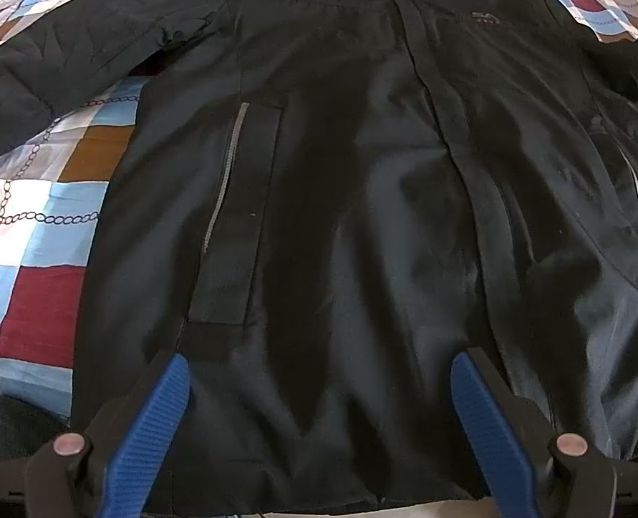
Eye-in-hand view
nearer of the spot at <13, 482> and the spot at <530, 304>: The spot at <13, 482>.
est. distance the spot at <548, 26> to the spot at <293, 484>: 554mm.
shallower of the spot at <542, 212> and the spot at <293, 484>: The spot at <293, 484>.
